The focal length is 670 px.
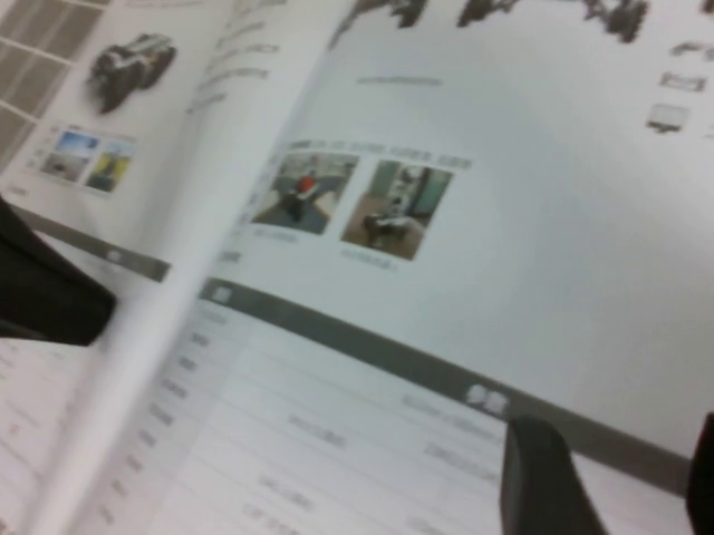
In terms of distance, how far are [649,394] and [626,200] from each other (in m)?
0.043

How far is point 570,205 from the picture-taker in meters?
0.155

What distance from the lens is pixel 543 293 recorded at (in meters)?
0.150

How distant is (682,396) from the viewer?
0.130 meters

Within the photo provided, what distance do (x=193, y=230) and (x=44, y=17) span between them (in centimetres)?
27.8

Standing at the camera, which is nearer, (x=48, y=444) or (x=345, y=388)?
(x=345, y=388)

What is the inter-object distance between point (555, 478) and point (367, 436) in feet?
0.232

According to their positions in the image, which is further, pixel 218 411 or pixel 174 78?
pixel 174 78

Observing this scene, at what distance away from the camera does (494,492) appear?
0.455ft

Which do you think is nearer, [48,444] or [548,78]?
[548,78]

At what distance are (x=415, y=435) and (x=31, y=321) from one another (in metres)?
0.161

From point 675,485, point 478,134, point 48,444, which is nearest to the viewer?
point 675,485

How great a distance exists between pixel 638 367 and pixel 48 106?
0.357 meters

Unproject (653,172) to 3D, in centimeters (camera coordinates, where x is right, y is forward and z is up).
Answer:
(6.5, 15.0, 2.4)

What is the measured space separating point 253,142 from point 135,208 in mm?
77

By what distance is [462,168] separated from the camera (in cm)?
17.2

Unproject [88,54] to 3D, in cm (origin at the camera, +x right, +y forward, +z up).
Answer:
(-15.0, 38.4, 12.9)

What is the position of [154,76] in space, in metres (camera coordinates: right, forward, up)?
(-0.099, 0.336, 0.102)

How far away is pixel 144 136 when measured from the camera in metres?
0.318

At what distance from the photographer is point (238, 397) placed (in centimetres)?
18.2

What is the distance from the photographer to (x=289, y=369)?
175mm

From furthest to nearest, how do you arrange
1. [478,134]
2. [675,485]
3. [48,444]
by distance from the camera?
[48,444] → [478,134] → [675,485]

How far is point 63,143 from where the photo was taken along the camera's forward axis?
1.177 feet
